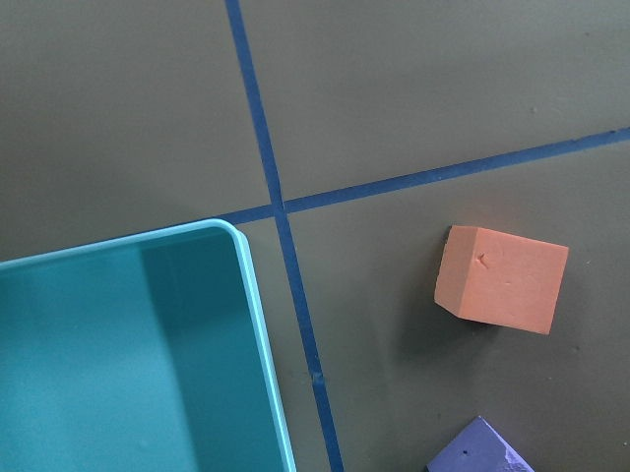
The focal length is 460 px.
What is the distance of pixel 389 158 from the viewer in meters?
0.35

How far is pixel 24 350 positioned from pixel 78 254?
154 mm

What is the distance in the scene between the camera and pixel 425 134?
1.143 ft

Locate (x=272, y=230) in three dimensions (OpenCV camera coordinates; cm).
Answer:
(-3.3, -0.6, 34.8)

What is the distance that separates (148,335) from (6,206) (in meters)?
0.14

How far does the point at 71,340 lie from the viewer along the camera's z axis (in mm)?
344

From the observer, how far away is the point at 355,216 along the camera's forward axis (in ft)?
1.15

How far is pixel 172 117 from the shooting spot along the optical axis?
339mm

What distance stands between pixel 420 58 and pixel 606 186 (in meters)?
0.18

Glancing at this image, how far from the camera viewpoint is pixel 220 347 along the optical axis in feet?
1.15

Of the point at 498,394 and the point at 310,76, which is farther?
the point at 498,394

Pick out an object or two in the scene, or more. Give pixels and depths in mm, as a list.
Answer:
- orange cube [502, 278]: 299 mm

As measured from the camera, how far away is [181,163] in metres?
0.34

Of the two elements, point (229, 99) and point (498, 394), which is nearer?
point (229, 99)

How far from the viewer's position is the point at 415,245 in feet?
1.16

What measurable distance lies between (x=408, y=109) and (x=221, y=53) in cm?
14.4

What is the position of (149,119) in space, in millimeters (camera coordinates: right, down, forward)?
(-123, -88, 338)

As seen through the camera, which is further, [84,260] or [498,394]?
[498,394]
